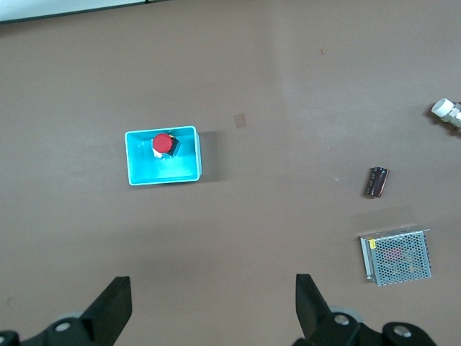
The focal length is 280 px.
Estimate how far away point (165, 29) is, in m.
0.612
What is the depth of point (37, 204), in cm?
64.5
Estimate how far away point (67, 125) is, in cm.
63.4
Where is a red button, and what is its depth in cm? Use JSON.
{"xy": [162, 143], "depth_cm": 54.2}
